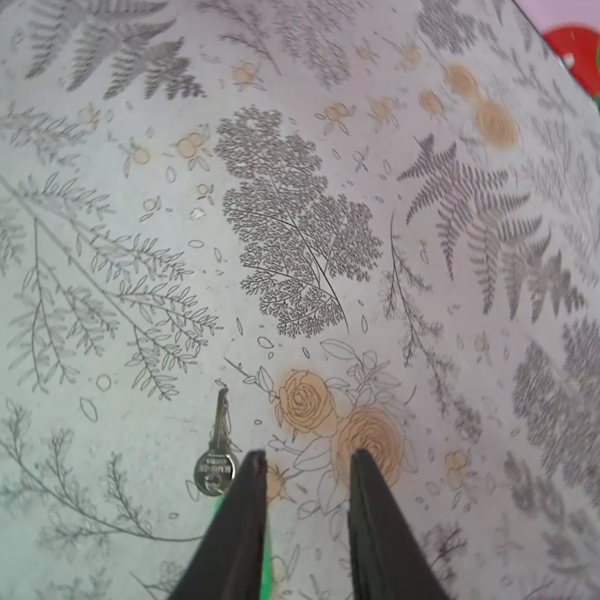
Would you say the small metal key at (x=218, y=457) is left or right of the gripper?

Left.

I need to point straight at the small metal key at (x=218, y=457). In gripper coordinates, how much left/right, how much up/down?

Left by 3.8cm and down by 7.1cm.

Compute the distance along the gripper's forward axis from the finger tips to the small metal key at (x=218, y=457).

Around 5.9cm.

